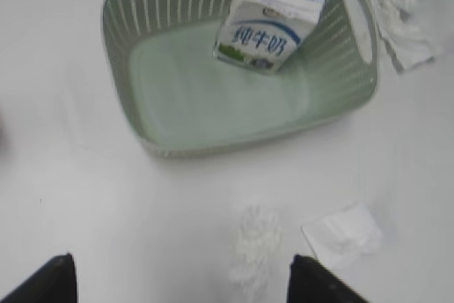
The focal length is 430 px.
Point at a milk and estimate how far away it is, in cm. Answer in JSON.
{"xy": [274, 11], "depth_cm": 34.2}
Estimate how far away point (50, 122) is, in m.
0.412
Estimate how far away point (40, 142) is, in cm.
40.8
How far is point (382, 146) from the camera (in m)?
0.440
